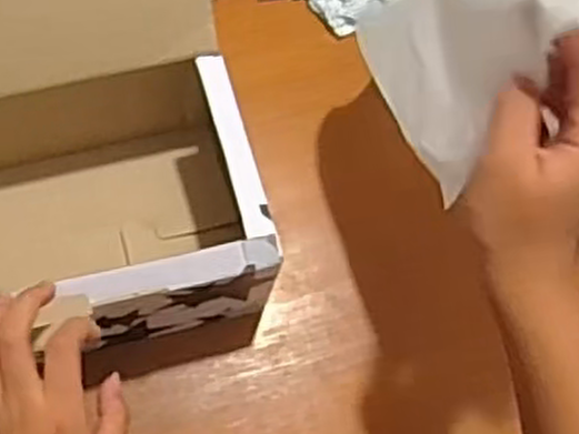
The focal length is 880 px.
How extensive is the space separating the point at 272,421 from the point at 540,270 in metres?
0.23

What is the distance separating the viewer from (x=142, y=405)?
0.56m

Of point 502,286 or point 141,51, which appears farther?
point 141,51

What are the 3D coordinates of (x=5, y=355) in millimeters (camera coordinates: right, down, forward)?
(-148, 72, 442)

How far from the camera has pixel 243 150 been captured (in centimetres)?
53.5

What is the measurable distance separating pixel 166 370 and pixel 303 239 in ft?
0.45

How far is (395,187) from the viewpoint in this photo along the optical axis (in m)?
0.64

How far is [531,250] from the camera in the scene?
0.41m

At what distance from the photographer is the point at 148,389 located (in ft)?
1.85

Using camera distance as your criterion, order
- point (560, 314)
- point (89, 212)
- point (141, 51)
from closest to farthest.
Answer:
point (560, 314), point (141, 51), point (89, 212)

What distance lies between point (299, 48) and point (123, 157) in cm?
16.4

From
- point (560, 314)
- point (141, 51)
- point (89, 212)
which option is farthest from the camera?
point (89, 212)

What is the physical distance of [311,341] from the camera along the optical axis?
23.67 inches

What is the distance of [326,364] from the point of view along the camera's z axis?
0.60 m

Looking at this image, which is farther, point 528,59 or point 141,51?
point 141,51

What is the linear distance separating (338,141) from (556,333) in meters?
0.29

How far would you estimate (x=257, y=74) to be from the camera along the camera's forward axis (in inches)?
26.94

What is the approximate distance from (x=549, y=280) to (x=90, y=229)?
321 millimetres

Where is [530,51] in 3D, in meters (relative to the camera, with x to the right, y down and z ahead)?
(0.105, -0.073, 0.412)

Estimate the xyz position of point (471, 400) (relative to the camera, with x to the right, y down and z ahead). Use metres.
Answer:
(0.115, 0.118, 0.587)

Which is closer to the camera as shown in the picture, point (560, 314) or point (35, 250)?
point (560, 314)

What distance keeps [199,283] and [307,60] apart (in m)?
0.25

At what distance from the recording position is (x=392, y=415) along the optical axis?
0.59 m
